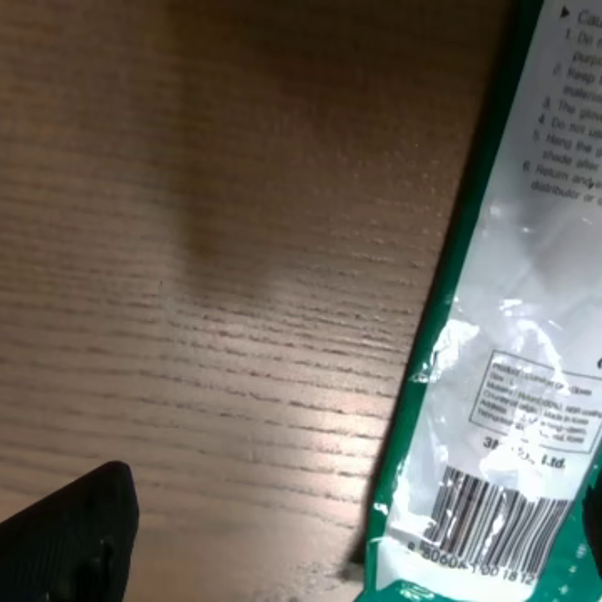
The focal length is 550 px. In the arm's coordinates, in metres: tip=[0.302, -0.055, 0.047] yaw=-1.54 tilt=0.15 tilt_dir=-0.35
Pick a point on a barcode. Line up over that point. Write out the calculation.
Barcode: pixel (494, 527)
Where the gripper would land: (344, 365)
Gap right in the image: about 0.042 m
Gap up in the image: about -0.045 m
Image right, in the arm's axes = (cos(yaw), sin(yaw)) = (cos(-1.54), sin(-1.54)) = (0.031, -1.000)
Image up, in the arm's axes = (-sin(yaw), cos(yaw)) = (1.000, 0.031)
Move = gap right * image right + gap up * image up = 0.042 * (0.031, -1.000) + (-0.045) * (1.000, 0.031) = (-0.044, -0.043) m
Goal = tip + move = (0.302, -0.055) + (-0.044, -0.043) = (0.258, -0.098) m
Distance to move = sqrt((-0.044)^2 + (-0.043)^2) = 0.062 m
Lined up already (within 0.02 m)? 0.062 >= 0.02, so no
